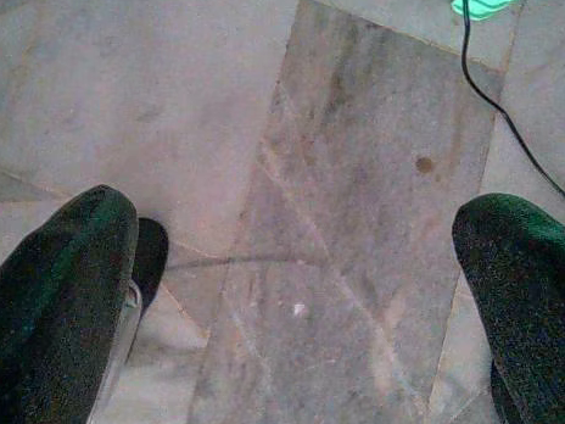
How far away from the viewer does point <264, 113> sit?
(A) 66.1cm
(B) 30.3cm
(A)

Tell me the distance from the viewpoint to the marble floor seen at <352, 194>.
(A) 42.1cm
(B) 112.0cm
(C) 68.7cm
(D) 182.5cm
(C)

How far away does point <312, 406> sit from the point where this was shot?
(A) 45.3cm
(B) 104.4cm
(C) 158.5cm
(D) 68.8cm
(D)

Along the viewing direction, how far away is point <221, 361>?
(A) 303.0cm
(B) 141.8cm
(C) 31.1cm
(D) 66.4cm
(D)

